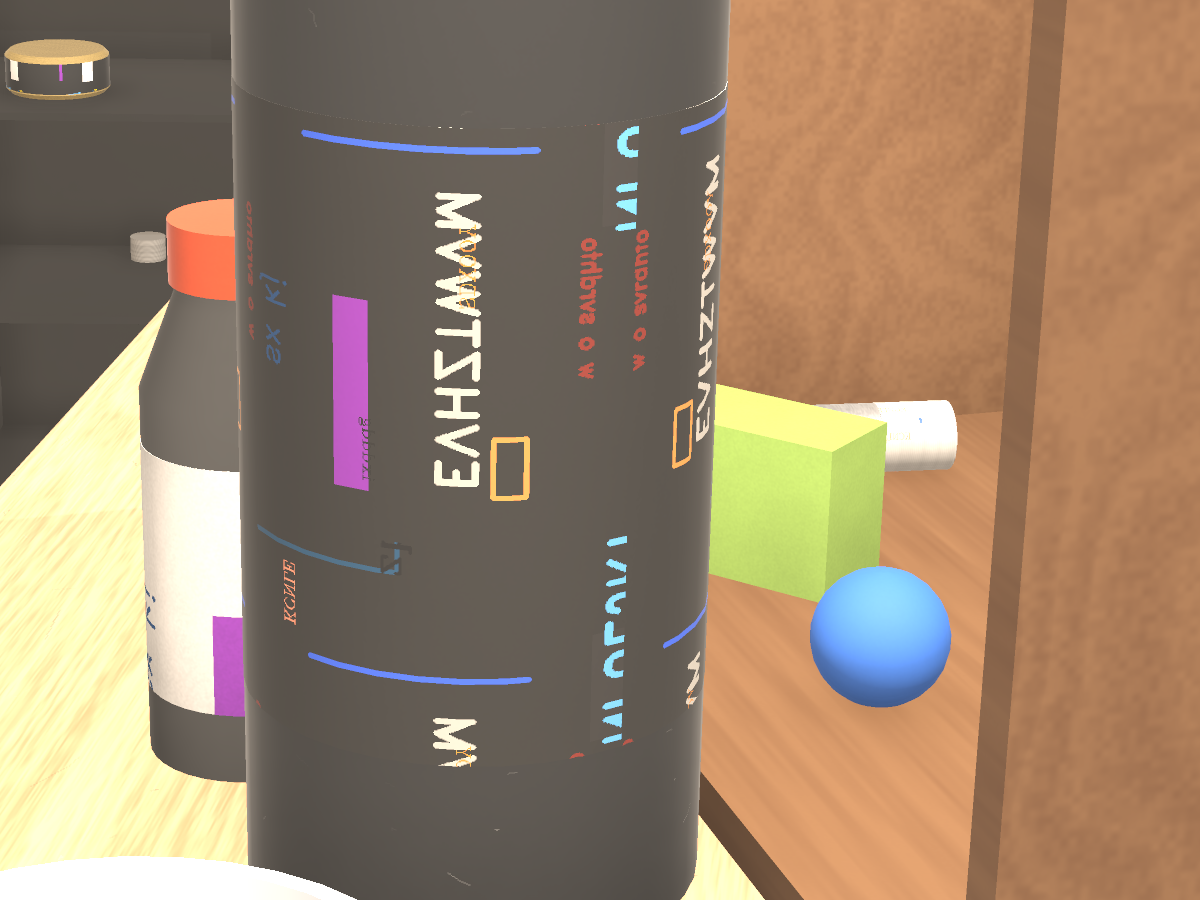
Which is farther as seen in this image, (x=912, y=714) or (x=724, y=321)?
(x=724, y=321)

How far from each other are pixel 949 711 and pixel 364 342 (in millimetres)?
182

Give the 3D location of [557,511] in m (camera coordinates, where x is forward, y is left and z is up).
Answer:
(0.477, 0.007, -0.011)

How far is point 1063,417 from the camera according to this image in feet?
1.328

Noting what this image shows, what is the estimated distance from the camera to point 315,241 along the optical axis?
0.467m

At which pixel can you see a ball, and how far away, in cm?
(880,637), 57.4 cm

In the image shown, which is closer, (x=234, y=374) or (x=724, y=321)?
(x=234, y=374)

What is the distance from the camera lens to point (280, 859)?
516 mm

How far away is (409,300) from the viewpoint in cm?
46.3

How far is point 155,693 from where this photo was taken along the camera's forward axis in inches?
22.71

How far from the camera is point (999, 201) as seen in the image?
0.760 metres

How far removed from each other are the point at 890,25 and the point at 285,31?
30.4 cm

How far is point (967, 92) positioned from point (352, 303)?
1.052 ft

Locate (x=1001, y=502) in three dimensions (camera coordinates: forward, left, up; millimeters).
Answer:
(416, -60, -8)

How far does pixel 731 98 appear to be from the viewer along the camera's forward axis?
72.5cm

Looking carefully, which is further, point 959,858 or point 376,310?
point 959,858

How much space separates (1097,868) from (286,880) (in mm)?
137

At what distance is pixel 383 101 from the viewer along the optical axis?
1.487 ft
